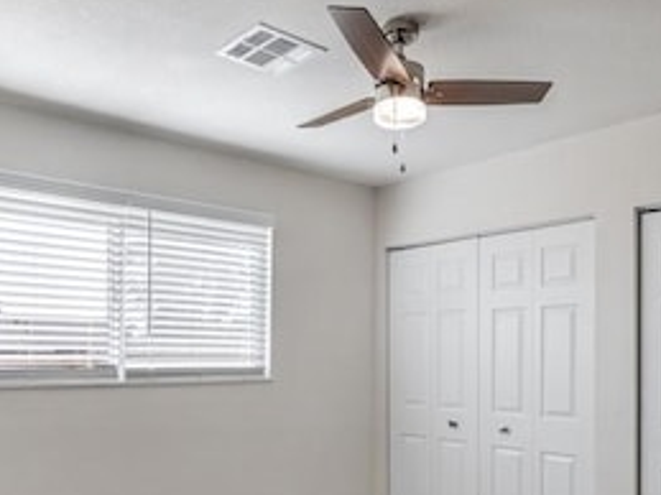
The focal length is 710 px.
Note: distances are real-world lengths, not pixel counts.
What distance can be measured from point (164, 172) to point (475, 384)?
2251 mm

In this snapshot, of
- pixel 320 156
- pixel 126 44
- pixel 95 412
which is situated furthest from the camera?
pixel 320 156

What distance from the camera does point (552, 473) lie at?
12.9ft

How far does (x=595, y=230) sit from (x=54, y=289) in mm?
2809

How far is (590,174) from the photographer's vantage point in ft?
12.8

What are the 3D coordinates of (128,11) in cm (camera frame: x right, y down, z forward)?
(-71, -80, 266)

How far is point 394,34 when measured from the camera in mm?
2725

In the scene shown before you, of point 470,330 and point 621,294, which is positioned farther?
point 470,330

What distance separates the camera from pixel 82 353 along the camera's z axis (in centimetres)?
361

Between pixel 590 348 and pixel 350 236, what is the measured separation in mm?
1821

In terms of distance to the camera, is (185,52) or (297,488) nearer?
(185,52)

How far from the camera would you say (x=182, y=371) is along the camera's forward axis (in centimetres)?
400

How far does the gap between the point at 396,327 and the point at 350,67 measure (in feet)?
7.62

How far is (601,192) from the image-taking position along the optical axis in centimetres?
384

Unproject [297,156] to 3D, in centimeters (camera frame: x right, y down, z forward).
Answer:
(-20, -51, 441)

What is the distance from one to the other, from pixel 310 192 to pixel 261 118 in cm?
112

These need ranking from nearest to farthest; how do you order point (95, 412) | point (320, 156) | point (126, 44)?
point (126, 44) → point (95, 412) → point (320, 156)

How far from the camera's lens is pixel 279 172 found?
4621 mm

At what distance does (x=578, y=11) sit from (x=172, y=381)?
2.65 meters

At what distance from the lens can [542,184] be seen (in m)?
4.12

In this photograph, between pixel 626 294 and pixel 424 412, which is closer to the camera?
pixel 626 294

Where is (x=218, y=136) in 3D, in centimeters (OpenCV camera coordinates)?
(-62, -58, 404)

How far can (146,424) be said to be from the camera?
3787 mm
